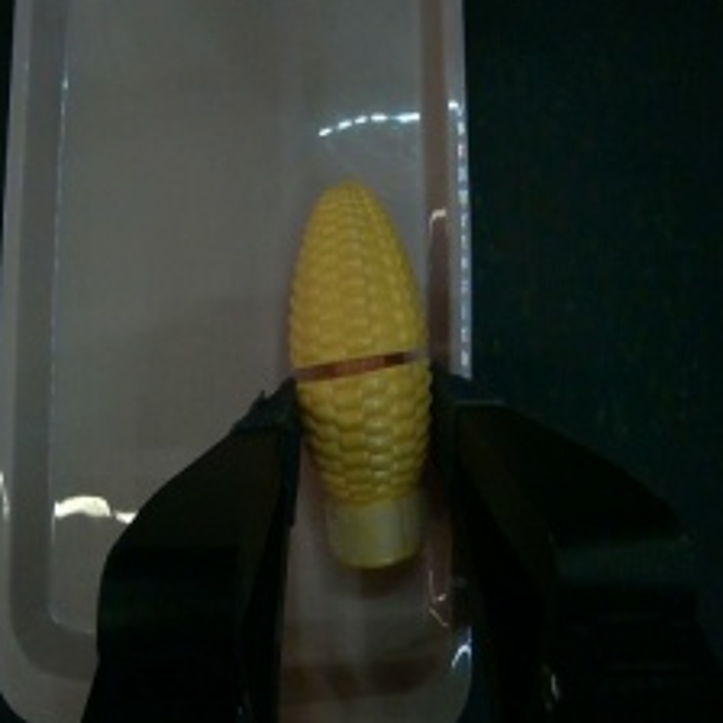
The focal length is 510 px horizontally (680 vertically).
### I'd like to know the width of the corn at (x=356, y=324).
about 3.4 centimetres

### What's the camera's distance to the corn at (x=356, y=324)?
about 12.9 centimetres

